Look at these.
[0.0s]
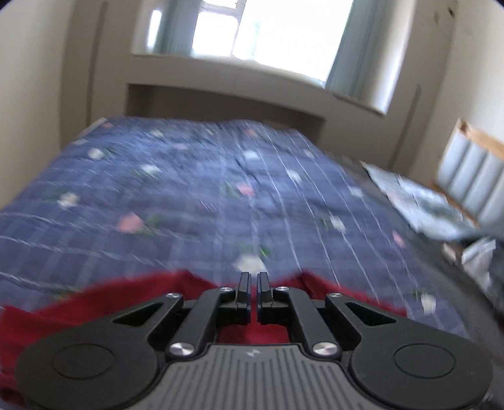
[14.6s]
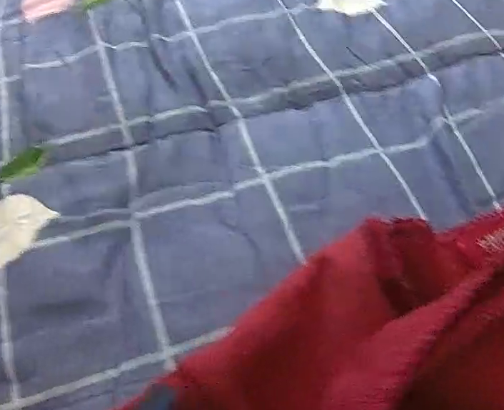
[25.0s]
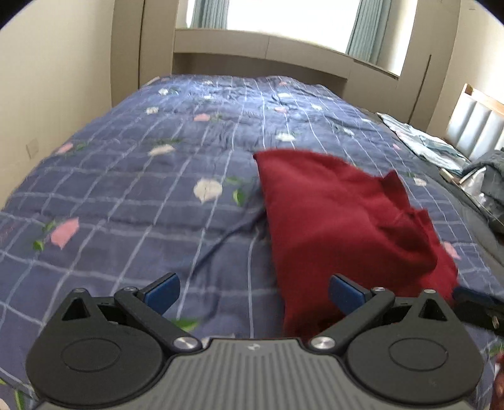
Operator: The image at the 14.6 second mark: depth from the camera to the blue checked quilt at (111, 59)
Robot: 0.319 metres.
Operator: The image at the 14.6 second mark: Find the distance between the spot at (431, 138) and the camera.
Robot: 0.299 metres.
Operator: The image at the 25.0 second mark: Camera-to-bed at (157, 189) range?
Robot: 0.320 metres.
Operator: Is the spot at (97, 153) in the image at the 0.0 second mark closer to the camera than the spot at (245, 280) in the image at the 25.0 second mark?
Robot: No.
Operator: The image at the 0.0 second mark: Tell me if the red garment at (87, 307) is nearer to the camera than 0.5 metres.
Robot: Yes.
